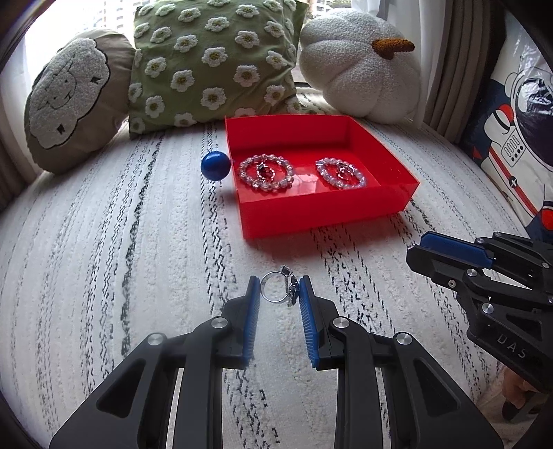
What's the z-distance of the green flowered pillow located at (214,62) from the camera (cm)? 28.0 centimeters
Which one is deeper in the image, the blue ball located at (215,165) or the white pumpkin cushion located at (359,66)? The white pumpkin cushion
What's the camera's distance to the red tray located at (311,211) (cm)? 18.6 centimeters
